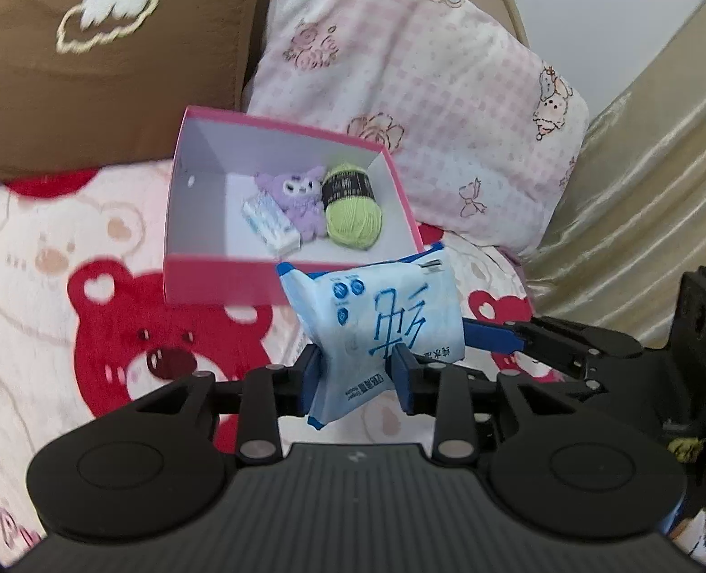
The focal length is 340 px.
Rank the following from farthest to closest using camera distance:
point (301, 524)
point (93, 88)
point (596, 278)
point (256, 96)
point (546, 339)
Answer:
point (596, 278)
point (256, 96)
point (93, 88)
point (546, 339)
point (301, 524)

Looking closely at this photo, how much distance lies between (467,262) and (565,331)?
41.3 cm

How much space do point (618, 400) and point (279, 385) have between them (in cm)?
15.7

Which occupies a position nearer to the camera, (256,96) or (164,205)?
(164,205)

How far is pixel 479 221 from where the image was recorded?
0.588m

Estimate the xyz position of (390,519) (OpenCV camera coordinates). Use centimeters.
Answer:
(0.6, 3.8, 4.4)

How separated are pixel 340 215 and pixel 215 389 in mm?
366

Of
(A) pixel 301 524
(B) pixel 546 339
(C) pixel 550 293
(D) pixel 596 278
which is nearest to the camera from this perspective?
(A) pixel 301 524

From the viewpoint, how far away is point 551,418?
0.065 metres

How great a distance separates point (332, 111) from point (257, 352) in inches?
13.39

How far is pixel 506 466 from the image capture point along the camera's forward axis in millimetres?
53

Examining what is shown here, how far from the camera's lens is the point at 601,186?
73.0 cm

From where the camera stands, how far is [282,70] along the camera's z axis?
38.6 centimetres

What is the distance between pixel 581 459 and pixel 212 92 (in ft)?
1.549

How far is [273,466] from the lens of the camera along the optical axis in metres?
0.057

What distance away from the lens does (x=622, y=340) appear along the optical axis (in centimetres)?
17.5

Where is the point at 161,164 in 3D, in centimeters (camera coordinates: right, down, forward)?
(-26.5, -16.7, 39.0)

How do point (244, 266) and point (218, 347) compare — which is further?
point (218, 347)

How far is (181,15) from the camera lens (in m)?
0.259

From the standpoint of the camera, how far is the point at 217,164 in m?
0.416

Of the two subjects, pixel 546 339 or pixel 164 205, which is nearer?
pixel 546 339

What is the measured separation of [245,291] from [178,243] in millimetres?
115

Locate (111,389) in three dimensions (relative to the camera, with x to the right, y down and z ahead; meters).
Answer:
(-0.237, 0.104, 0.258)
